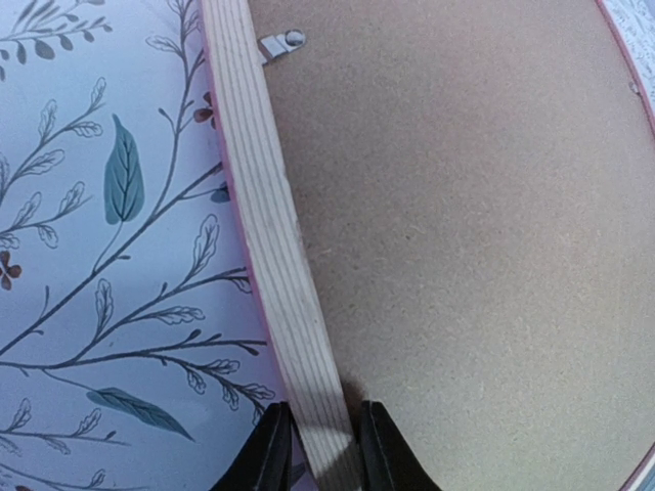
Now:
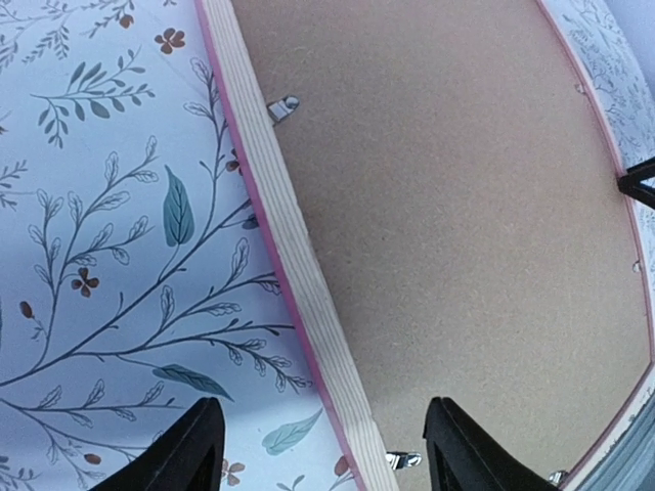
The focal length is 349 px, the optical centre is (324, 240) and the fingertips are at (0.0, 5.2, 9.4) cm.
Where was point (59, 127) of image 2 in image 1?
out of view
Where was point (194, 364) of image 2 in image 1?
[140, 389]
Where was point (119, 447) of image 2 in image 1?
[53, 483]
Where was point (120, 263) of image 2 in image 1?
[47, 246]
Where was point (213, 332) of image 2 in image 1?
[165, 348]
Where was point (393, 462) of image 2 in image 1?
out of view
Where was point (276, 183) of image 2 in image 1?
[256, 141]
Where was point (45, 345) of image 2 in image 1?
out of view
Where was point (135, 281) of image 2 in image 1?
[65, 272]
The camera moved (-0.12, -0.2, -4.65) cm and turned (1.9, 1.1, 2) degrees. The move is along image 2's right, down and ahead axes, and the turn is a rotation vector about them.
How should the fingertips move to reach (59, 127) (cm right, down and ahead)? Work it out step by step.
Match in image 1: out of view, so can't triangulate
Estimated depth ≈ 12.5 cm
Right of the camera ≈ -12.4 cm
Down from the camera ≈ -5.3 cm
Offset = (right, down, depth) - fingertips = (-12.4, -5.3, 12.5) - (0.0, 5.2, 9.4) = (-12.4, -10.5, 3.1) cm
Between the fingers? no
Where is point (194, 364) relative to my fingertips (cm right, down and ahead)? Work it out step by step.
Match in image 1: (140, 389)
Lens distortion: too large to triangulate
Estimated depth ≈ 13.2 cm
Right of the camera ≈ -5.4 cm
Down from the camera ≈ 5.1 cm
Offset = (right, down, depth) - fingertips = (-5.4, 5.1, 13.2) - (0.0, 5.2, 9.4) = (-5.4, -0.1, 3.8) cm
Between the fingers? no
